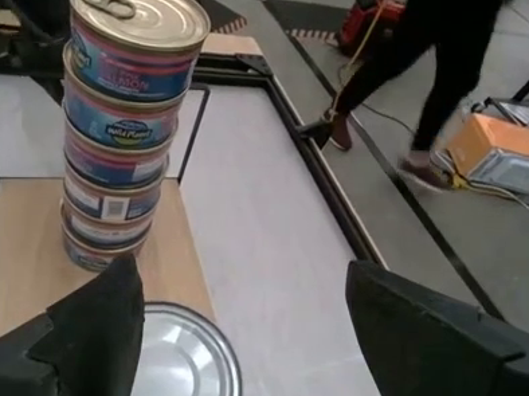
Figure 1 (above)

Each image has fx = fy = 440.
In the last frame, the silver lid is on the left.
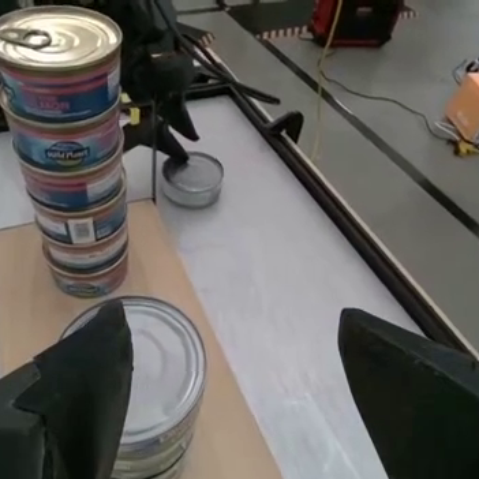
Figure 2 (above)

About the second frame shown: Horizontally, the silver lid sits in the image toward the left.
